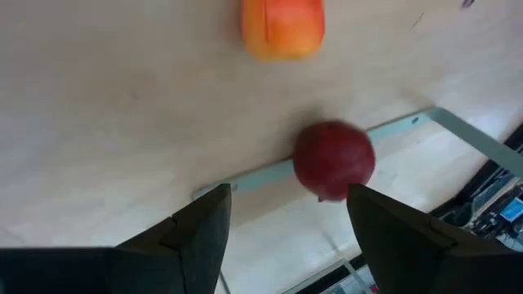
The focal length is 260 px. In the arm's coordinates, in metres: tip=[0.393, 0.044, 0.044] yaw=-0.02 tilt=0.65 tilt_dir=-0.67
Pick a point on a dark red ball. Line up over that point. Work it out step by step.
Dark red ball: at (333, 155)
Where the gripper would land: (235, 130)
Offset right in the picture ≈ 0.038 m
Offset up in the picture ≈ -0.008 m
Picture right, in the arm's axes = (cos(yaw), sin(yaw)) = (cos(-0.02), sin(-0.02)) = (1.000, -0.020)
Picture up, in the arm's axes = (-sin(yaw), cos(yaw)) = (0.020, 1.000)
Move = offset right · picture right + offset up · picture up = 0.038 · (1.000, -0.020) + (-0.008) · (0.020, 1.000) = (0.038, -0.009) m
Goal = tip + move = (0.393, 0.044) + (0.038, -0.009) = (0.431, 0.035) m
Length of the move = √(0.038² + (-0.009)²) = 0.039 m
Lined up to begin with (within 0.02 m)? 0.039 ≥ 0.02, so no
